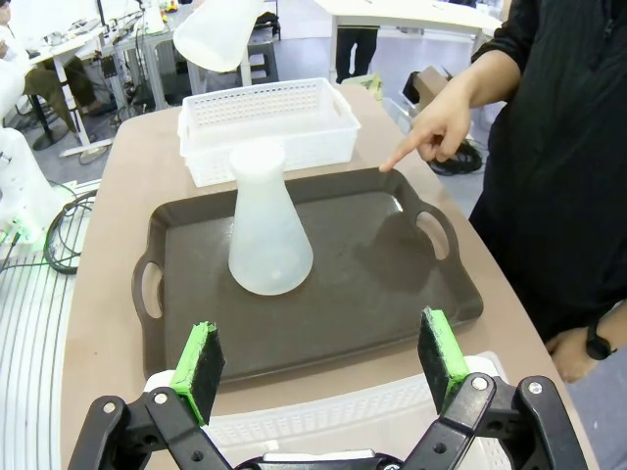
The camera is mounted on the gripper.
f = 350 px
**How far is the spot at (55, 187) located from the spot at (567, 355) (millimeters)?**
1202 millimetres

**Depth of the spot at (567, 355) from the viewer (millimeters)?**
447 millimetres

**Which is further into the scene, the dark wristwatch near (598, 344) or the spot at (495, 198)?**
the spot at (495, 198)

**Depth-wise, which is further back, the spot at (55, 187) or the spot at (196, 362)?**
the spot at (55, 187)

